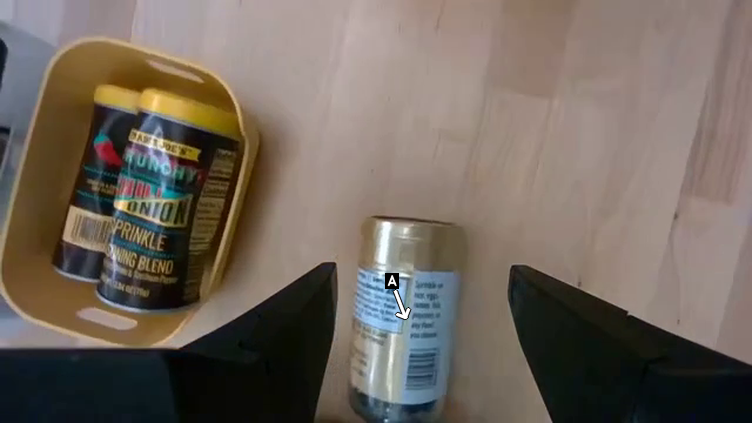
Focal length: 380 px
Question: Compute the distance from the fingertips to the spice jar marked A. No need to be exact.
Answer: 95 millimetres

